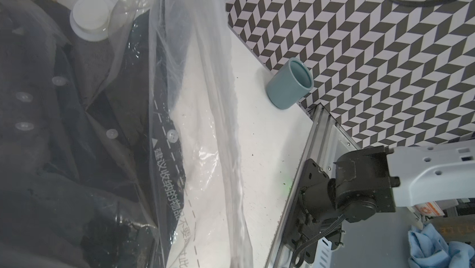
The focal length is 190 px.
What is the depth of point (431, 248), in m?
0.497
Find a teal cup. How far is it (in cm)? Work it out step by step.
Position in the image: (288, 85)
Edge pixels: (276, 73), (303, 96)
Size in the image = sqrt((303 - 276)^2 + (96 - 73)^2) = 35 px
Real size ≈ 7.3 cm
Depth = focal length * real size / size in the image = 190 * 7.3 / 35 = 39.6 cm
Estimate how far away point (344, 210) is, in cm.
26.5
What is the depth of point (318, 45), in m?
0.471
